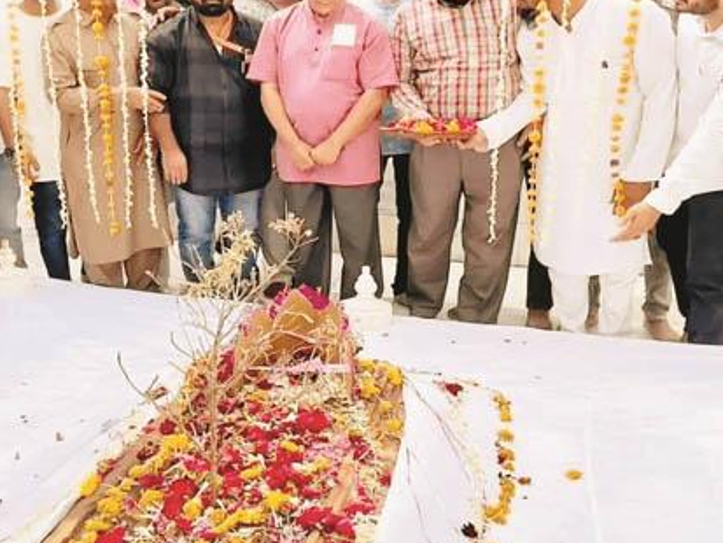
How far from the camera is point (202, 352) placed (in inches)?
71.4

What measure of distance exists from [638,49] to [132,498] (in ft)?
6.81

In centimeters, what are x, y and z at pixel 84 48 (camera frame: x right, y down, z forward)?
(-96, -78, 308)

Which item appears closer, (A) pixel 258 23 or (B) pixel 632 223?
(B) pixel 632 223

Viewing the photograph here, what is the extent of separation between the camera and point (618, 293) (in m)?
2.95

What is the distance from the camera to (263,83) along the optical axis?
308 centimetres

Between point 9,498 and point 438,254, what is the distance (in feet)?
6.54

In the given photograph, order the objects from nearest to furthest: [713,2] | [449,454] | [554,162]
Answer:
[449,454] < [713,2] < [554,162]

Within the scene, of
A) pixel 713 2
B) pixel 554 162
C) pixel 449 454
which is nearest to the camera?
pixel 449 454

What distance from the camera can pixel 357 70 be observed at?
305 centimetres

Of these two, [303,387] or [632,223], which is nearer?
[303,387]

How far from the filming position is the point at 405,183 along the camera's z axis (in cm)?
377

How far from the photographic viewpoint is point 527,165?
3.19 metres

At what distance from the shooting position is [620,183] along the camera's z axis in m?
2.83

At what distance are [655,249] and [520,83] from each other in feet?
3.09

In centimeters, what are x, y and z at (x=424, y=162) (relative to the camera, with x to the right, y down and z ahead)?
(22, -39, 320)

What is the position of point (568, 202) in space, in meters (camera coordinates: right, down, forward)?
(0.66, -0.22, 2.93)

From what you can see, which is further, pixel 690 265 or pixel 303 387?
pixel 690 265

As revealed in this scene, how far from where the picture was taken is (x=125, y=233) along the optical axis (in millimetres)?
3237

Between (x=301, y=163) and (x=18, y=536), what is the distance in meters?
1.86

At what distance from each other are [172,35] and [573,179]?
145cm

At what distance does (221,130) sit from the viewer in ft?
10.3

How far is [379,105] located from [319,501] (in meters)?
1.95
